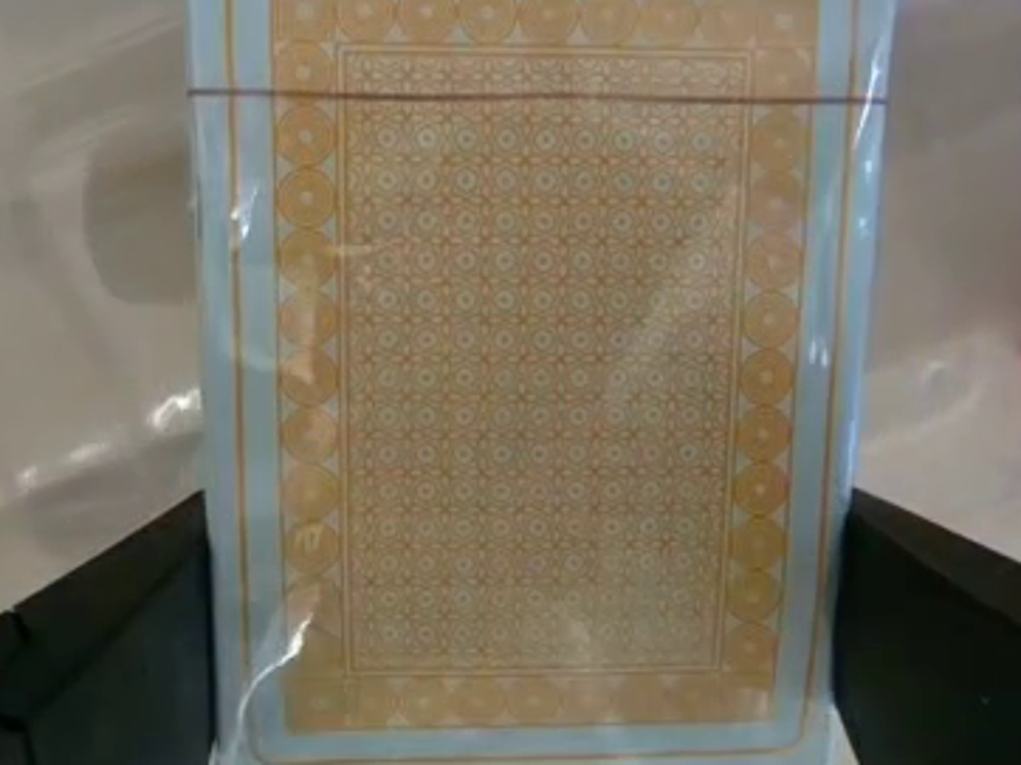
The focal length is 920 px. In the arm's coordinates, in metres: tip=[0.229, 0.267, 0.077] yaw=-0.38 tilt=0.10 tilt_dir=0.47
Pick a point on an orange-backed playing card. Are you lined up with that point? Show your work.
Orange-backed playing card: pixel (537, 328)
Going straight down, the gripper lands at: (537, 536)
Offset right in the image ≈ -0.003 m
Offset up in the image ≈ 0.028 m
Image right, in the arm's axes = (cos(yaw), sin(yaw)) = (cos(-0.38), sin(-0.38)) = (0.929, -0.371)
Image up, in the arm's axes = (-sin(yaw), cos(yaw)) = (0.371, 0.929)
Move = offset right · image right + offset up · image up = -0.003 · (0.929, -0.371) + 0.028 · (0.371, 0.929) = (0.008, 0.027) m
Target = tip + move = (0.229, 0.267) + (0.008, 0.027) = (0.237, 0.294) m
Distance to move = √(0.008² + 0.027²) = 0.028 m
Lined up (within 0.02 m)? 0.028 ≥ 0.02, so no
